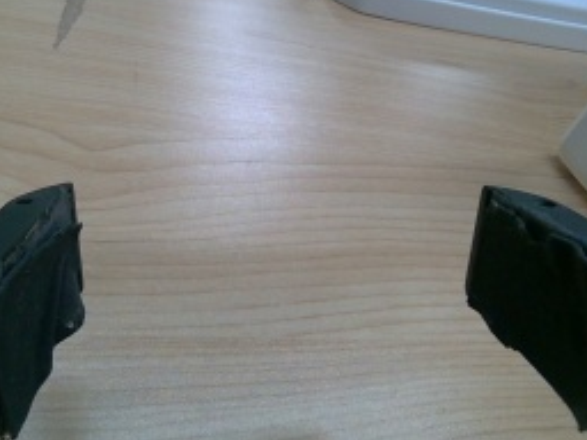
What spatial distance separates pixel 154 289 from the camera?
13.2cm

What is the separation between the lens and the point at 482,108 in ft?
0.879

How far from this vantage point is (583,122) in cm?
22.3

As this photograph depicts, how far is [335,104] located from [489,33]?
17.5 cm

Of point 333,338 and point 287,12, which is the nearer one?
point 333,338

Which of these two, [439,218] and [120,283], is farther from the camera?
[439,218]

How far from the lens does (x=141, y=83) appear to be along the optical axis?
7.66 inches

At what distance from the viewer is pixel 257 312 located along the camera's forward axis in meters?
0.138

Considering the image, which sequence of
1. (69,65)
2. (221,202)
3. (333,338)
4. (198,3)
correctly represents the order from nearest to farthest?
(333,338)
(221,202)
(69,65)
(198,3)

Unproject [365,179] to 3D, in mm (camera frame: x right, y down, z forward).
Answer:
(27, -15, 196)

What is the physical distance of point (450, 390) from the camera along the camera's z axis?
5.57 inches

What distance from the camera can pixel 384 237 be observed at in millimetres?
176

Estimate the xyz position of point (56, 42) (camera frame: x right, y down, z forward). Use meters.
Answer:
(-0.100, -0.075, 0.197)

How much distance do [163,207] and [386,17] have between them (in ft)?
0.750

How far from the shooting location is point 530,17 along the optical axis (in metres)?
0.347

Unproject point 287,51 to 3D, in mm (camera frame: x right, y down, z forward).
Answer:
(-3, -85, 250)

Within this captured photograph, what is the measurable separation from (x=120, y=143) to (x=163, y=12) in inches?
4.27

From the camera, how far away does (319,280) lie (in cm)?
15.3

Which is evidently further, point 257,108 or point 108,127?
point 257,108

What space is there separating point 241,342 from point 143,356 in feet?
0.084

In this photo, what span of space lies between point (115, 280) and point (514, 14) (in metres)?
0.323

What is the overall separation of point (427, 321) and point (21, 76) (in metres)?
0.167

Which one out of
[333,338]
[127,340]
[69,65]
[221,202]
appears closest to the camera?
[127,340]
